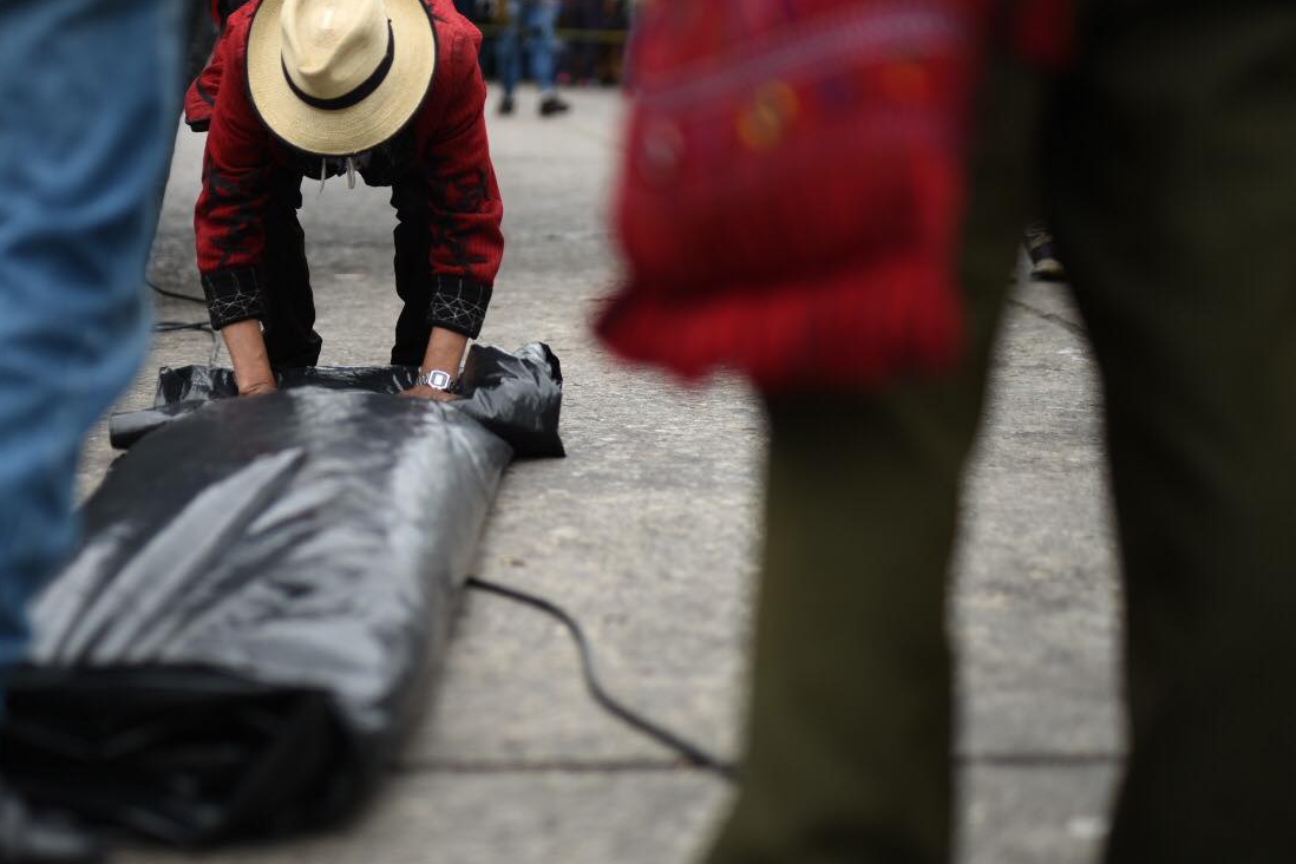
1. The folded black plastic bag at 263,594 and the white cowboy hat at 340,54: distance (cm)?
142.7 cm
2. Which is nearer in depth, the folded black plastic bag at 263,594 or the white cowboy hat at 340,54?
the folded black plastic bag
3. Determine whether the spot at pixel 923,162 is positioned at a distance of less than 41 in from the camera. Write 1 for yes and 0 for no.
0
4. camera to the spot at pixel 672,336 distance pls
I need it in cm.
228.2 cm
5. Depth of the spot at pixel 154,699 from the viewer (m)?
2.872 m
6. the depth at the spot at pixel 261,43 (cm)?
448.0 cm
